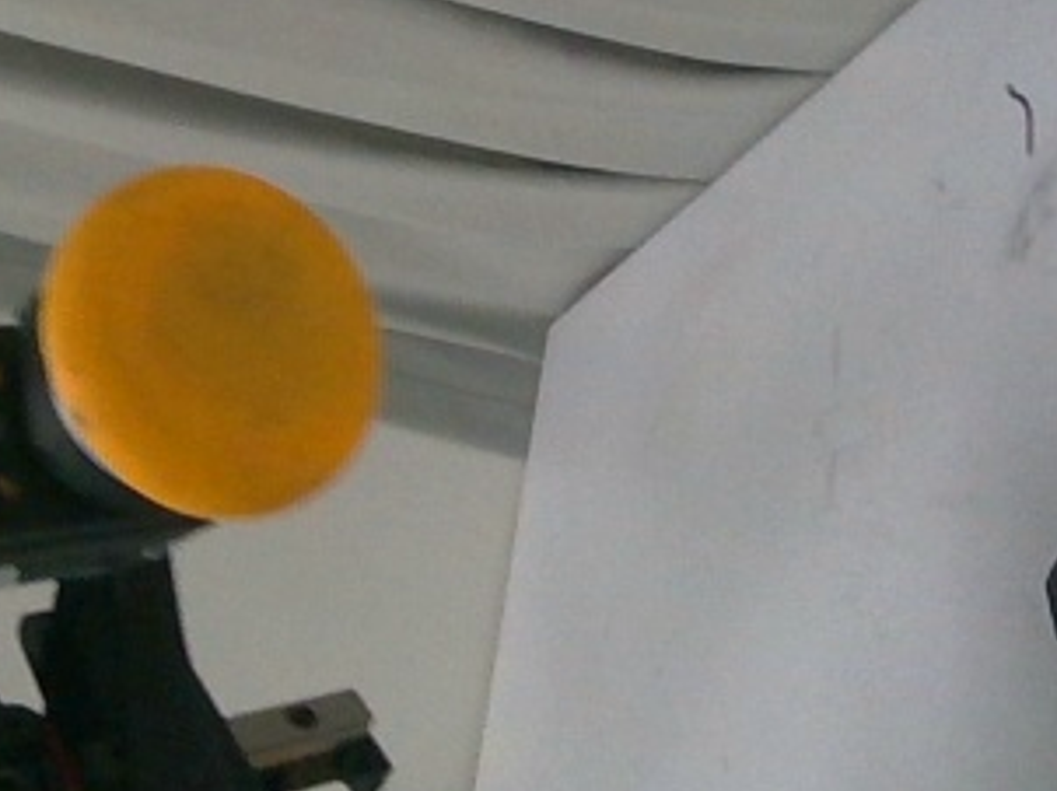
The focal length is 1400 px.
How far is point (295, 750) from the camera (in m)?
0.265
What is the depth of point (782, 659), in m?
0.538
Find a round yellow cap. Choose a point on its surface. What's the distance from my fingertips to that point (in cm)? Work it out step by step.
Where the fingertips would meet: pixel (447, 522), depth: about 10.0 cm
Round yellow cap: pixel (208, 313), depth: about 15.2 cm
Ahead = object depth - fingertip depth = 15.2 - 10.0 = 5.2 cm
Right of the fingertips: about -2.2 cm
Down from the fingertips: about -1.1 cm
Distance = sqrt(ahead^2 + right^2 + down^2) = sqrt(5.2^2 + (-2.2)^2 + (-1.1)^2) = 5.8 cm
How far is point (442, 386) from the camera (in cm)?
94.8
